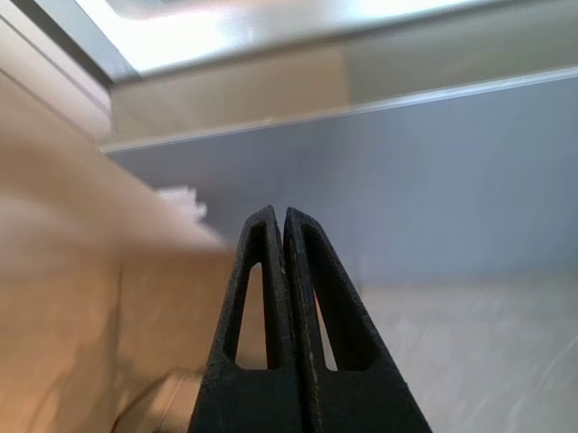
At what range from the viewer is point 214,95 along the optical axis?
1.317ft

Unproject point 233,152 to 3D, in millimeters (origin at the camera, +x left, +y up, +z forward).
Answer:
(49, 56, 421)

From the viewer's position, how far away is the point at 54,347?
122.2cm

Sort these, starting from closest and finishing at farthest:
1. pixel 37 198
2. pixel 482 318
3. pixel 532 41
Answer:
pixel 532 41
pixel 37 198
pixel 482 318

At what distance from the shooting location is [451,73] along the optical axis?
36.2 centimetres

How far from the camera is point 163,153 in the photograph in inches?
16.46

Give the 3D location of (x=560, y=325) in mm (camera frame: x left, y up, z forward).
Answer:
(-517, -211, 969)

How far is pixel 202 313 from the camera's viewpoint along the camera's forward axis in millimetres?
1143

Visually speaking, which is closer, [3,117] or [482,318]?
[3,117]

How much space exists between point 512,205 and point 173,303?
2.747ft

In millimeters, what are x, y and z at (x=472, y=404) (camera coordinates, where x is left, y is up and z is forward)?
(-358, -370, 968)

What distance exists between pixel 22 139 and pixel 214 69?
0.943ft

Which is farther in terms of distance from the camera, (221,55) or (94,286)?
(94,286)

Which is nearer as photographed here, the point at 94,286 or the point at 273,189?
the point at 273,189

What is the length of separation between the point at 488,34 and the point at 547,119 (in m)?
0.089

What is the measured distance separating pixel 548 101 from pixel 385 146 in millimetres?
121

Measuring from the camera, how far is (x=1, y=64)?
42.2cm

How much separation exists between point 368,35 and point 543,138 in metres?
0.176

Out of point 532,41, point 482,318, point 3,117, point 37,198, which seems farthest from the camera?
point 482,318

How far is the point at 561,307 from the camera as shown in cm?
97.6

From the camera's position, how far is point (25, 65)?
0.428m

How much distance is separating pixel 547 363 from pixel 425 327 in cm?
22.6

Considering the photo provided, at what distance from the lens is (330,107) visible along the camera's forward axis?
37.6cm
